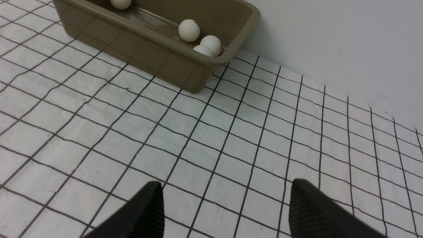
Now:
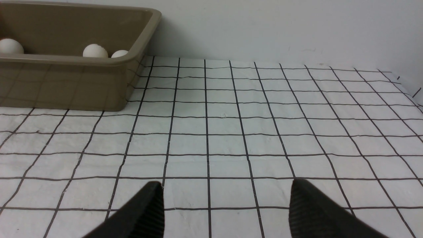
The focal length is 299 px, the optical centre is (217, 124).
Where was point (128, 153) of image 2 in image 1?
[191, 137]
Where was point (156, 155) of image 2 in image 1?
[212, 149]
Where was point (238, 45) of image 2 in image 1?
[316, 66]
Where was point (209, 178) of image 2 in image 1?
[248, 187]
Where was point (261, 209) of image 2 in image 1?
[280, 233]
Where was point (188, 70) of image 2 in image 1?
[262, 73]
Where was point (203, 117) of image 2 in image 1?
[260, 127]
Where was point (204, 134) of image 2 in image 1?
[256, 144]
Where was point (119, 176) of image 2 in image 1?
[180, 156]
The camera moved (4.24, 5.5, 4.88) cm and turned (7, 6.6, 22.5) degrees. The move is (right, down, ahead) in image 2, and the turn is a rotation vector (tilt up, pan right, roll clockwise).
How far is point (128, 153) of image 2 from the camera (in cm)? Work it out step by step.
In image 1: (191, 137)
Lens distortion: small
Corrected for the turn = (191, 137) rotated by (-7, -6.6, -22.5) degrees = (170, 190)
Parallax in x = 170 − 128 = 42 px
Pixels from centre = 170 − 217 = -47 px
Depth = (focal length × move right − pixels from centre × move ahead) / parallax = (299 × 4.24 − (-47) × 4.88) / 42 = (1267.76 − (-229.36)) / 42 = 1497.12 / 42 = 35.6 cm
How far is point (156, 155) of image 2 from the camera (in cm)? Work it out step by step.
In image 1: (212, 149)
Lens distortion: small
Corrected for the turn = (212, 149) rotated by (-7, -6.6, -22.5) degrees = (195, 193)
Parallax in x = 195 − 156 = 39 px
Pixels from centre = 195 − 217 = -22 px
Depth = (focal length × move right − pixels from centre × move ahead) / parallax = (299 × 4.24 − (-22) × 4.88) / 39 = (1267.76 − (-107.36)) / 39 = 1375.12 / 39 = 35.3 cm
